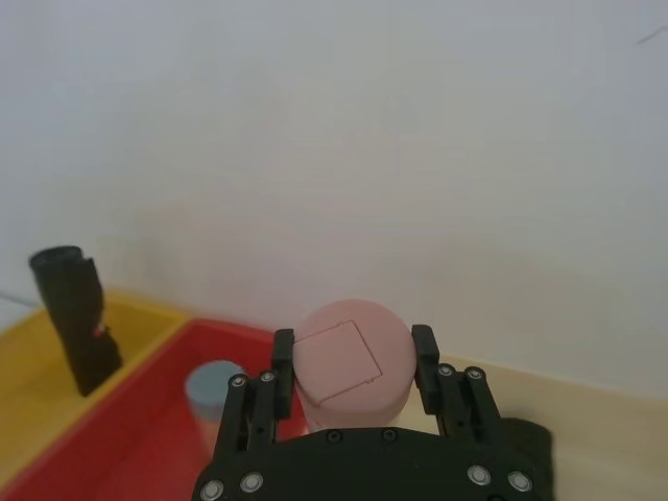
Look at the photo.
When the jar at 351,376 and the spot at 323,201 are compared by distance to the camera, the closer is the jar at 351,376.
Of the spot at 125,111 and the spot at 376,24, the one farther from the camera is the spot at 125,111.
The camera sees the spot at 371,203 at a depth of 35.9 centimeters.
